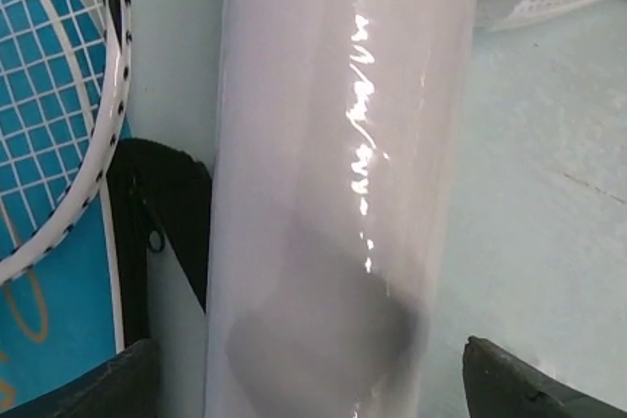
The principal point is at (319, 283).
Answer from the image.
Prompt: Determine the 3D coordinates of the white tube in the camera frame, defined as x right, y down, z forward, and express them in meters.
Response: (0.007, -0.059, 0.128)

